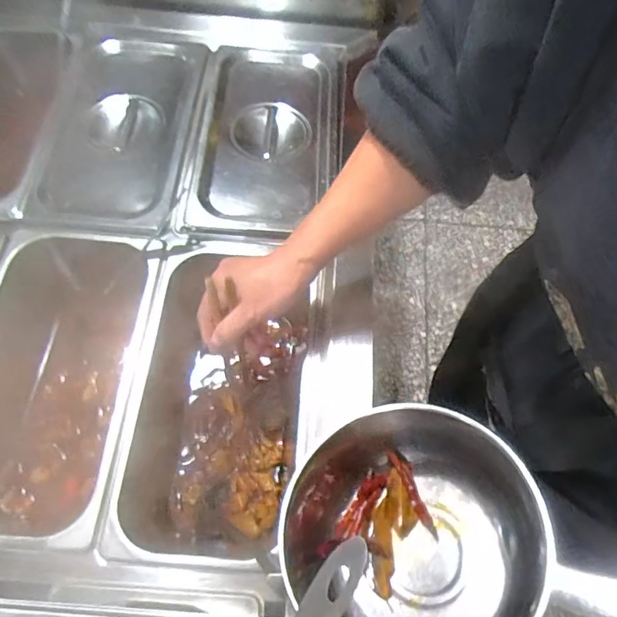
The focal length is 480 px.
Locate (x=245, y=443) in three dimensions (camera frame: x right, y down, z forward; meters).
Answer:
(-0.074, 0.158, 0.568)

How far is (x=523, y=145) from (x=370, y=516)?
0.316m

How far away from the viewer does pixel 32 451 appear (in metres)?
0.546

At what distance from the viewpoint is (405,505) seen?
411 mm

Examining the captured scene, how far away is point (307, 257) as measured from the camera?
0.420 metres

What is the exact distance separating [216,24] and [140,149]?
0.936ft

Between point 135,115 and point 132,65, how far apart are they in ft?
0.331

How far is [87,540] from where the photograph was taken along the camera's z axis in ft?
1.370

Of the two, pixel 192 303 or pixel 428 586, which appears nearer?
pixel 428 586

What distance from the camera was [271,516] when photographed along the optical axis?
519 millimetres

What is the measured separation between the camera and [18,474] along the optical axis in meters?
0.531

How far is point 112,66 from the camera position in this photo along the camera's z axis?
2.205 feet

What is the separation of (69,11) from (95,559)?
27.79 inches

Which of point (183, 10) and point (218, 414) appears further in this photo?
point (183, 10)

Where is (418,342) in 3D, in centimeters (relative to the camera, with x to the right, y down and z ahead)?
(31.2, 9.7, 137.3)

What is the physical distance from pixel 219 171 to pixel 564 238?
0.431 metres

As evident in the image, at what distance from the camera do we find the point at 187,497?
1.770 feet

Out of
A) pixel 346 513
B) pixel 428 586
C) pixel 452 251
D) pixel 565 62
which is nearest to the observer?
pixel 565 62

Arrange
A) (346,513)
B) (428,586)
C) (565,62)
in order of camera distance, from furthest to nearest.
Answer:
(346,513), (428,586), (565,62)

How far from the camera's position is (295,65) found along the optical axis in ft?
2.307

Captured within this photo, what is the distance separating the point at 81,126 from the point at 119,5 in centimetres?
23.2

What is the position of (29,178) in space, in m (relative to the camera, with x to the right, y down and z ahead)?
(-0.327, -0.153, 0.569)

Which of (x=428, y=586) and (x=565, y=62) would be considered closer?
(x=565, y=62)
